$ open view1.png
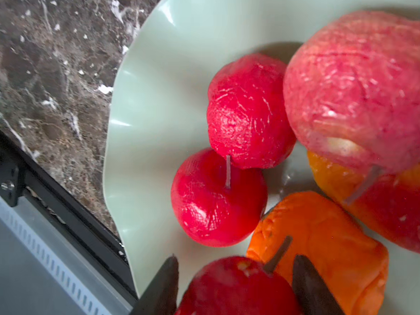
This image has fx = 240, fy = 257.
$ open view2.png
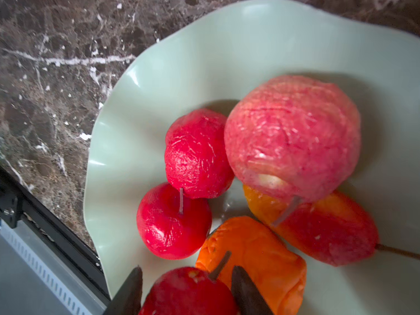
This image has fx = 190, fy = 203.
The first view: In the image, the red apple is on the right.
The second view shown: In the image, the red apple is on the right.
